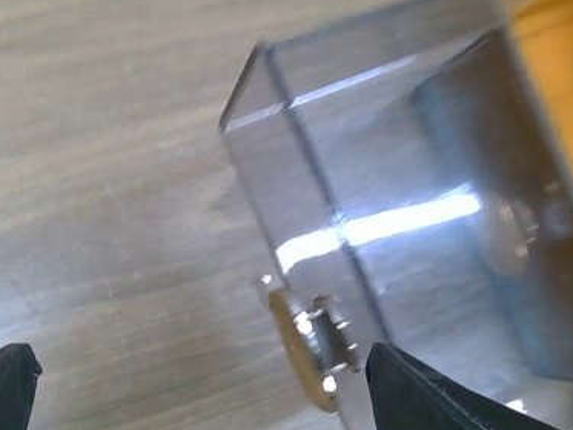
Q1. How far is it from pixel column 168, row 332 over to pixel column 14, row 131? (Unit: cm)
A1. I'd say 11.5 centimetres.

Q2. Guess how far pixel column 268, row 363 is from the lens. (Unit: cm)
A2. Looks like 28.2 centimetres.

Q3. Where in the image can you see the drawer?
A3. column 450, row 200

